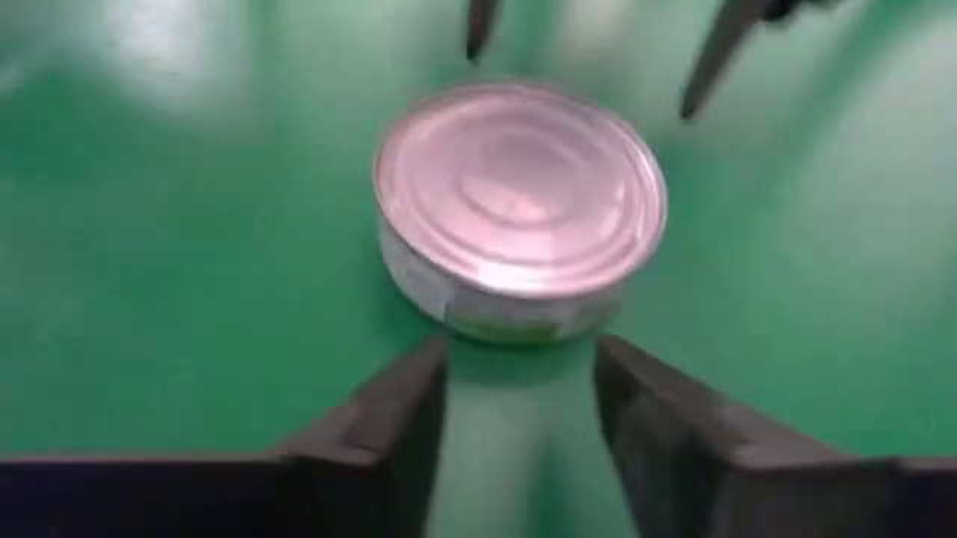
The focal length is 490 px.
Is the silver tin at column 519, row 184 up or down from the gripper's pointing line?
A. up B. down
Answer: A
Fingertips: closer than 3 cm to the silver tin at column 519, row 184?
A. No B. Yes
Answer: A
